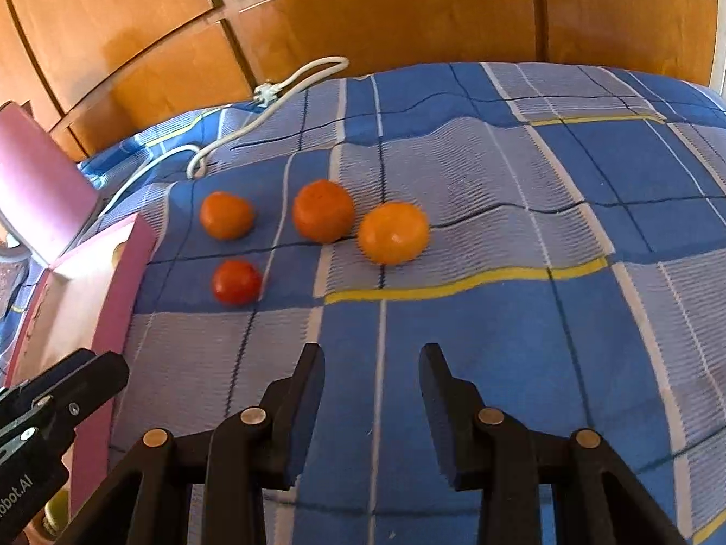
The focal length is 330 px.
The real-world width of the larger orange mandarin at [322, 211] is close to 0.038 metres.
From the lens, the red tomato is about 0.184 metres away.
